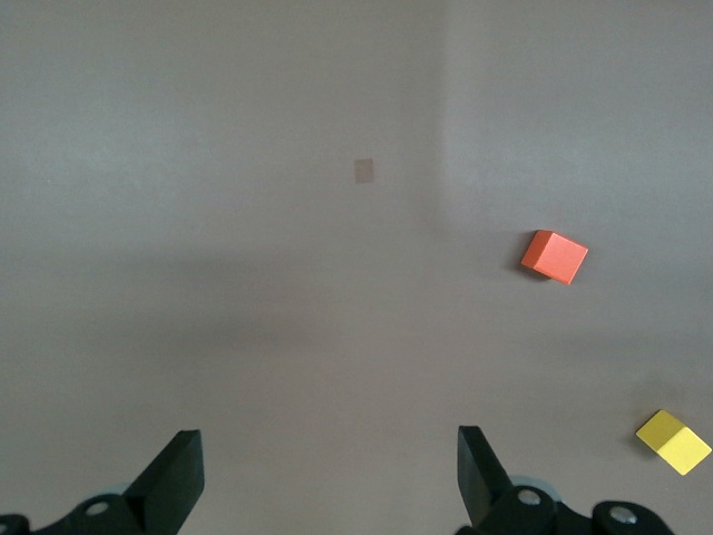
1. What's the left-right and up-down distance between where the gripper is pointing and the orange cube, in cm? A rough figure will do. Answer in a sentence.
The offset is 24 centimetres to the right and 5 centimetres up.
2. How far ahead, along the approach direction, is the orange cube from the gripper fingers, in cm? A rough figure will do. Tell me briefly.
Around 36 centimetres to go.
